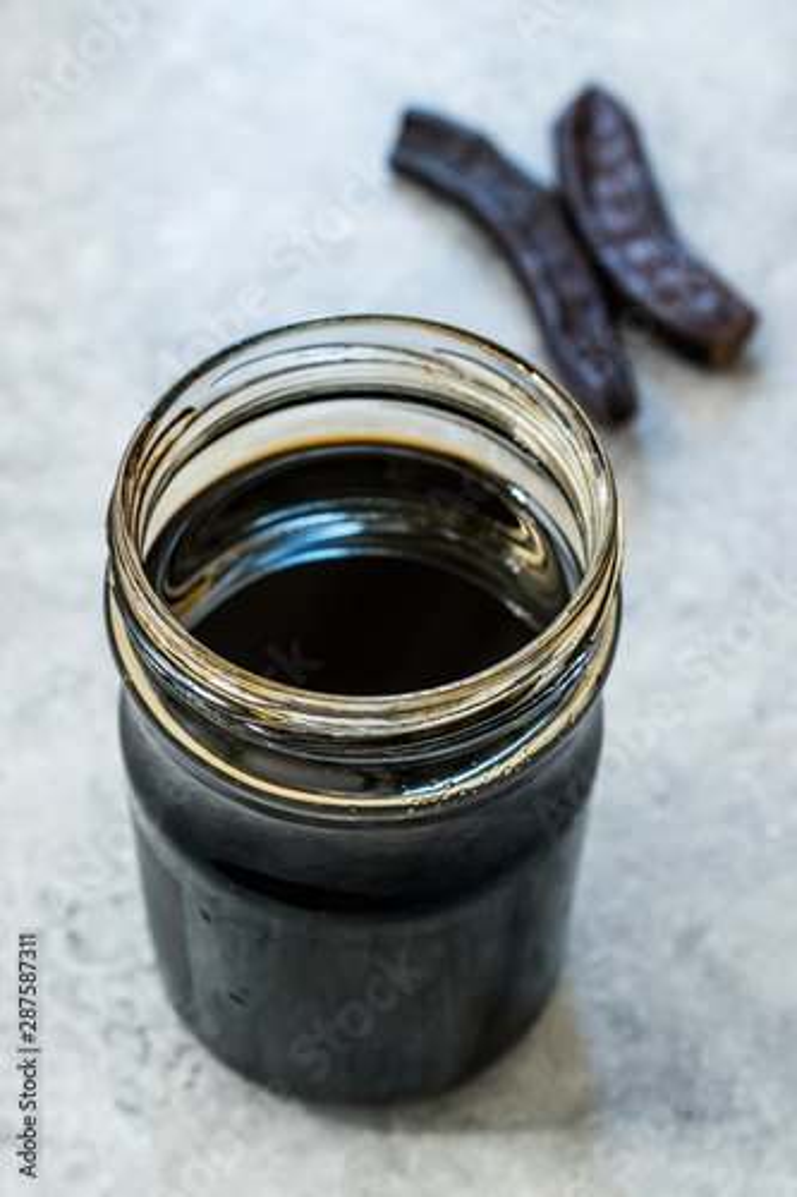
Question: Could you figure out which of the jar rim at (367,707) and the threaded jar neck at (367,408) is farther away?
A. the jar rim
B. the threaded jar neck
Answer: B. the threaded jar neck

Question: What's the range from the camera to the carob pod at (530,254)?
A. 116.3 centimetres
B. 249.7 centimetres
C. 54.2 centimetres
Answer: C. 54.2 centimetres

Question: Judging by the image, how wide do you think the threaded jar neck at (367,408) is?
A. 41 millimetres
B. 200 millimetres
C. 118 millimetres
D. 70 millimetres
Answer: D. 70 millimetres

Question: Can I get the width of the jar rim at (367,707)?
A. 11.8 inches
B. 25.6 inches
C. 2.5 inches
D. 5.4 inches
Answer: C. 2.5 inches

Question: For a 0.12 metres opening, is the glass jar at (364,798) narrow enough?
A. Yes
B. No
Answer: A. Yes

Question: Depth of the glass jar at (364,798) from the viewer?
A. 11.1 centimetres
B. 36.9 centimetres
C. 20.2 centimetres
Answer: B. 36.9 centimetres

